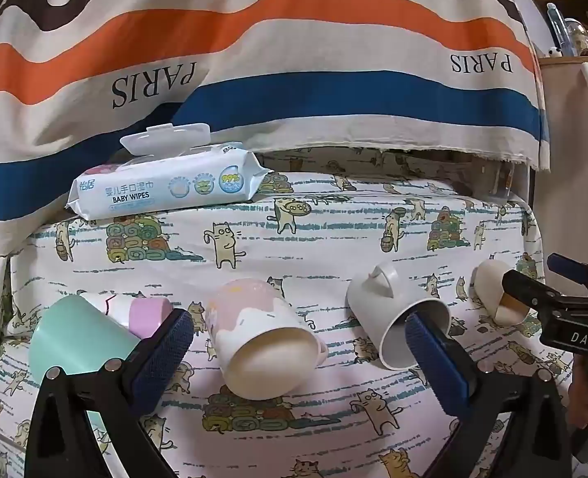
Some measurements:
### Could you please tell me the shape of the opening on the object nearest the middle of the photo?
Round

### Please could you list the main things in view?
Cups, mugs, baby wipes, printed cloth, striped fabric, black grippers

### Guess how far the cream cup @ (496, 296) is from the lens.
26.1 cm

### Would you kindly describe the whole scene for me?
Several cups and mugs in teal, pink, cream and white lie on their sides on a white cloth printed with cartoon cats. A pack of baby wipes rests behind them, below a striped fabric with the word PARIS on it. Black gripper fingers reach in from the bottom of the view, and another dark gripper is at the right edge.

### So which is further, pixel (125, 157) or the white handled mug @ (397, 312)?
pixel (125, 157)

